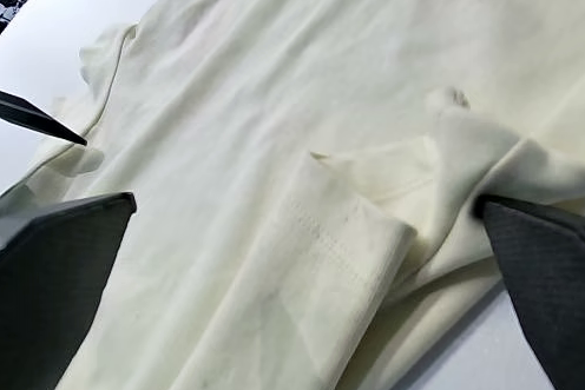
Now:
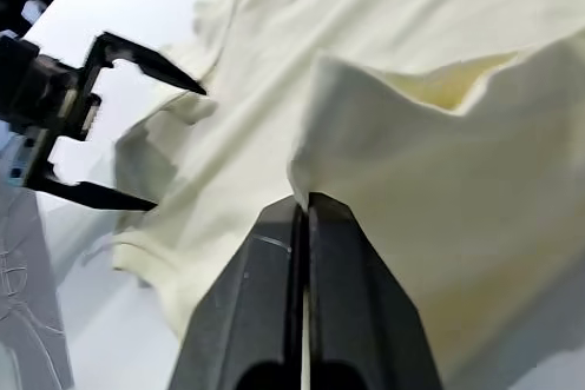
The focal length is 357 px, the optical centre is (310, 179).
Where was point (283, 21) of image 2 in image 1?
[165, 67]
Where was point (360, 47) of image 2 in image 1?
[232, 95]
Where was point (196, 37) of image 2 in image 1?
[87, 86]
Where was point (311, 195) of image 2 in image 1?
on the gripper
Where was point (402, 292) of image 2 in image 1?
on the gripper
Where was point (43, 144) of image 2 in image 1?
out of view
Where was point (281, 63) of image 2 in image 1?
[155, 114]
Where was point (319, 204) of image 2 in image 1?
on the gripper
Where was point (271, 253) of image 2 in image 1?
on the gripper
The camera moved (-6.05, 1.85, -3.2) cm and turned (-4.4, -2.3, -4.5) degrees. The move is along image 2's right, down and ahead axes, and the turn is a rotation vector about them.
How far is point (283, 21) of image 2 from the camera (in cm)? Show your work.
Match in image 1: (165, 67)
Lens distortion: small
Without the rotation = (165, 67) rotated by (4.4, 2.3, 4.5) degrees = (188, 27)
Disparity in x = 188 - 283 = -95 px
Pixels from centre = 188 - 310 = -122 px
Depth = (focal length * move right - pixels from centre * move ahead) / disparity = (357 * (-6.05) - (-122) * (-3.2)) / (-95) = (-2159.85 - 390.4) / (-95) = -2550.25 / (-95) = 26.8 cm
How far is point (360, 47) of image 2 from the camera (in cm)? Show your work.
Match in image 1: (232, 95)
Lens distortion: small
Without the rotation = (232, 95) rotated by (4.4, 2.3, 4.5) degrees = (253, 61)
Disparity in x = 253 - 360 = -107 px
Pixels from centre = 253 - 310 = -57 px
Depth = (focal length * move right - pixels from centre * move ahead) / disparity = (357 * (-6.05) - (-57) * (-3.2)) / (-107) = (-2159.85 - 182.4) / (-107) = -2342.25 / (-107) = 21.9 cm
